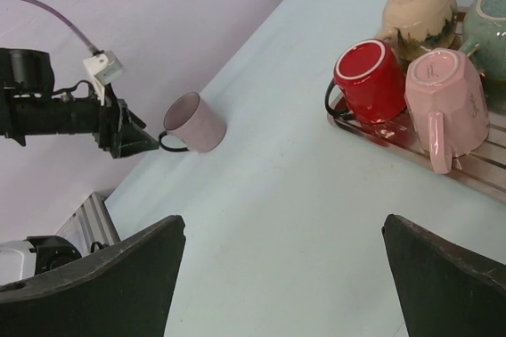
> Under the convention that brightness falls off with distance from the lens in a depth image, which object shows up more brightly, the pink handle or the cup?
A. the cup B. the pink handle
B
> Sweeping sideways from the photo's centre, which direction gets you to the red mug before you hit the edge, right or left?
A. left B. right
B
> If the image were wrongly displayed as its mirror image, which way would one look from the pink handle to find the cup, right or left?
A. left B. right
B
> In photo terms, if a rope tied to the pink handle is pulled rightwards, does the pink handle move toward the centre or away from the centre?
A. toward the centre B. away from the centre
B
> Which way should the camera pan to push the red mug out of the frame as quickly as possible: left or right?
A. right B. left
B
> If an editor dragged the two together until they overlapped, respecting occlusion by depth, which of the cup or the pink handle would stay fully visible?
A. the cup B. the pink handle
B
